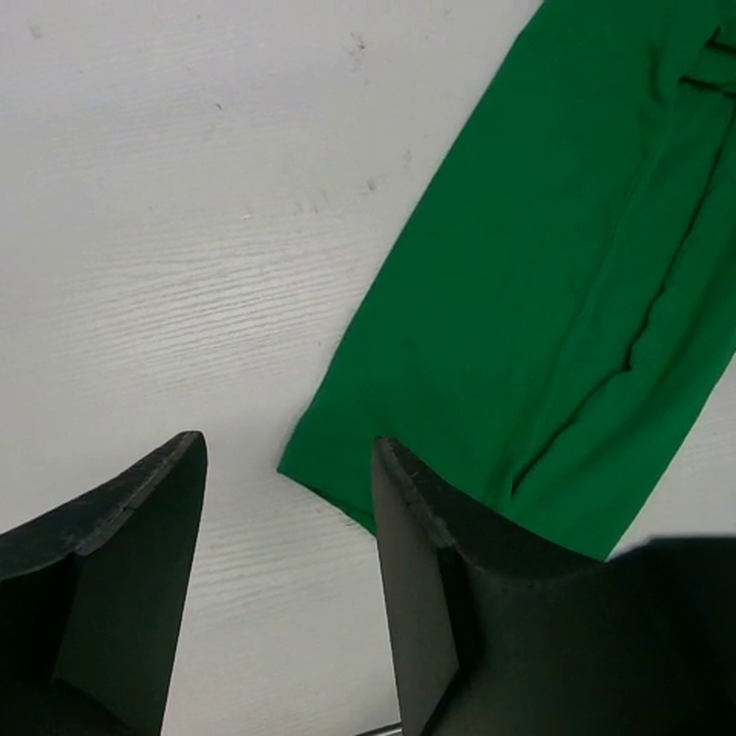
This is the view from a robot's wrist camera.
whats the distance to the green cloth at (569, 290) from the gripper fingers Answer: Estimated at 28.8 centimeters.
